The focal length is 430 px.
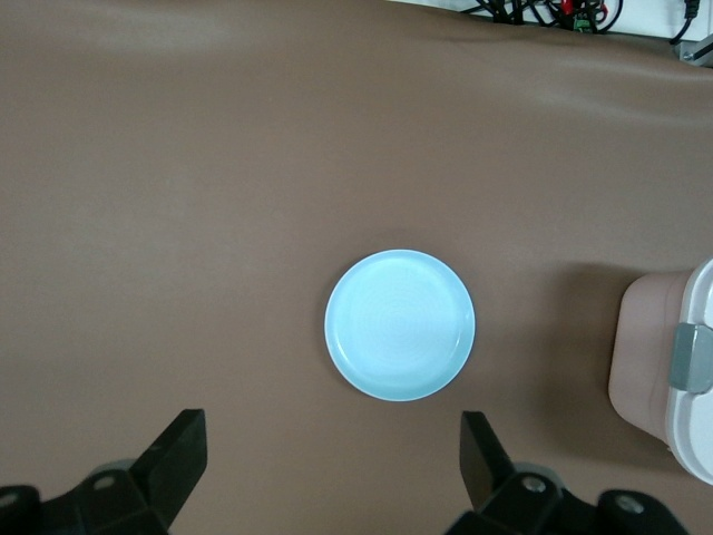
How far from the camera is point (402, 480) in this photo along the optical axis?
54.4 centimetres

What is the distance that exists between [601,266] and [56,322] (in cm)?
69.4

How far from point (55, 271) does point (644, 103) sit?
0.795 meters

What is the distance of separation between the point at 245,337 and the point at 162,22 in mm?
409

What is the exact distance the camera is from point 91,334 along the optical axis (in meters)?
0.521

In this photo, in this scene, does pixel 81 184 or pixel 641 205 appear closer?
pixel 81 184

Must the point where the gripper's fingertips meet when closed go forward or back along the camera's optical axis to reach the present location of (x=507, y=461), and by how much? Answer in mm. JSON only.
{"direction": "back", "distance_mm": 46}

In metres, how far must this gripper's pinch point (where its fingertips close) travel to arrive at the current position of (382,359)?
0.382

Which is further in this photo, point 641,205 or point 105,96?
point 641,205

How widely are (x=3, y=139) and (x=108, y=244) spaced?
17.8cm

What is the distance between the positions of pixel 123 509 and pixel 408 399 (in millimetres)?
463

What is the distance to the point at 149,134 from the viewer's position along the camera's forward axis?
0.534m

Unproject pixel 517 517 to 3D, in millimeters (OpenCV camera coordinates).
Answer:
(33, 52, 91)

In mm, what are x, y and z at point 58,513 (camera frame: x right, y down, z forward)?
(-71, 57, 101)

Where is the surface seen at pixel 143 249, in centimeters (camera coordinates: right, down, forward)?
(-26.7, -2.8, 52.9)

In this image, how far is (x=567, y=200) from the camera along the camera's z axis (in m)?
0.571

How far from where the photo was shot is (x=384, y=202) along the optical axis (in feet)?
1.815

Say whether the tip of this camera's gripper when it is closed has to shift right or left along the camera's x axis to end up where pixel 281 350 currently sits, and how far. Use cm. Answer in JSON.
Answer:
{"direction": "left", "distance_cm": 8.8}

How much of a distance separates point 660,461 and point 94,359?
0.737 metres

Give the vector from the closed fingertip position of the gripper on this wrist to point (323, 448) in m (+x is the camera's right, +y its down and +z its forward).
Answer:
(-0.035, 0.158, 0.373)

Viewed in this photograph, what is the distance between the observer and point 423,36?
56.4cm

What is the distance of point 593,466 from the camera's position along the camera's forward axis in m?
0.561

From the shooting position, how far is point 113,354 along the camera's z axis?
52.2cm

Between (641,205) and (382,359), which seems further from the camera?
(641,205)

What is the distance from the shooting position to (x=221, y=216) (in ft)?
1.762
